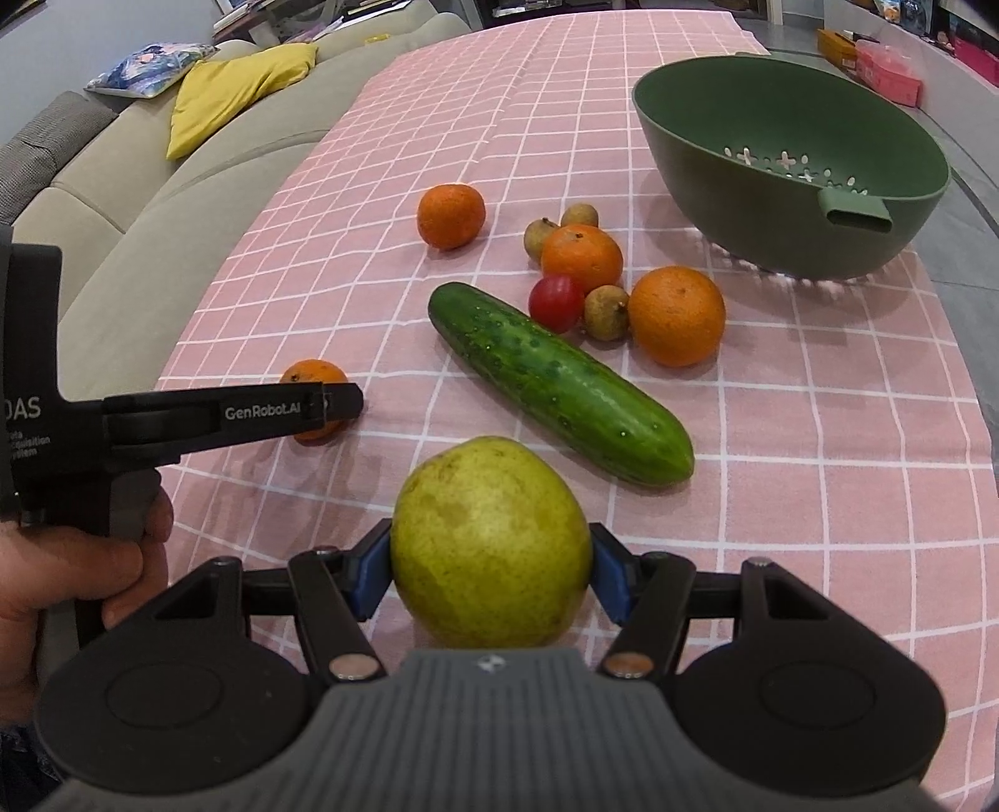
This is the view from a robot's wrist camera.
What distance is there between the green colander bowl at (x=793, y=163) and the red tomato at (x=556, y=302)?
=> Approx. 9.8 inches
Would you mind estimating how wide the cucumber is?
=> Approx. 1.4 inches
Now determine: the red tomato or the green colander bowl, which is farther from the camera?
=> The green colander bowl
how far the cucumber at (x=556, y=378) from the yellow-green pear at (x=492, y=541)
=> Approx. 3.6 inches
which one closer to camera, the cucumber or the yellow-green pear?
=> The yellow-green pear
